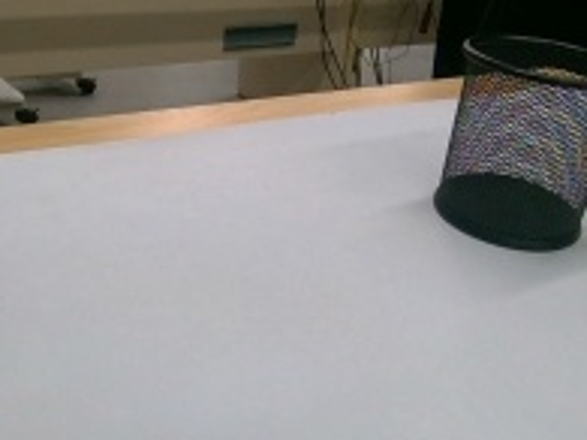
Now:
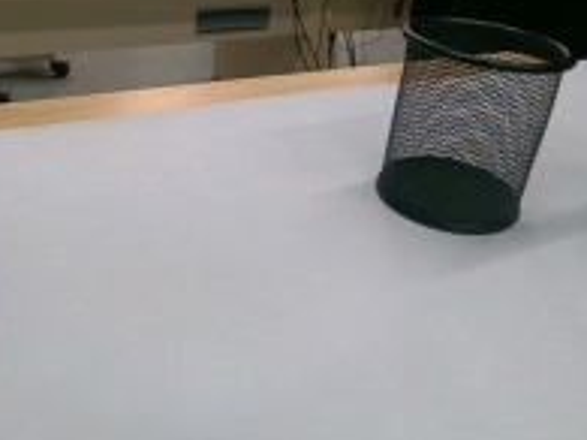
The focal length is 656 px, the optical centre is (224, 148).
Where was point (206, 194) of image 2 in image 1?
[264, 211]
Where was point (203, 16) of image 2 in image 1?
[230, 34]
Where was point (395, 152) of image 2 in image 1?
[452, 169]
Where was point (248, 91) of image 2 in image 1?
[291, 109]
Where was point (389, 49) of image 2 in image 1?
[416, 66]
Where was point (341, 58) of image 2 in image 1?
[368, 75]
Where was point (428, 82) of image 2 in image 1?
[485, 100]
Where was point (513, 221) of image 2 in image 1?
[575, 238]
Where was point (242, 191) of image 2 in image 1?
[299, 208]
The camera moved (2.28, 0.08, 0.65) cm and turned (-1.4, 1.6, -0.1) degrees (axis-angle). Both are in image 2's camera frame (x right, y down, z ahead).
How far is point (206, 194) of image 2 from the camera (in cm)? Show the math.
Same point in image 1: (264, 211)
Lens distortion: small
With the camera's turn undone = (264, 211) rotated by (1.4, -1.6, 0.1) degrees = (245, 195)
Parallax in x = 245 - 206 = 39 px
Pixels from centre = 245 - 224 = 21 px
Depth = (focal length * move right - pixels from centre * move ahead) / parallax = (656 * 2.28 - 21 * 0.65) / 39 = (1495.68 - 13.65) / 39 = 1482.03 / 39 = 38.0 cm
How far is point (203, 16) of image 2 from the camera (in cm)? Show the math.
Same point in image 1: (230, 34)
Lens distortion: small
With the camera's turn undone = (230, 34) rotated by (1.4, -1.6, 0.1) degrees = (212, 17)
Parallax in x = 212 - 203 = 9 px, too small to triangulate
Depth ≈ 165.4 cm
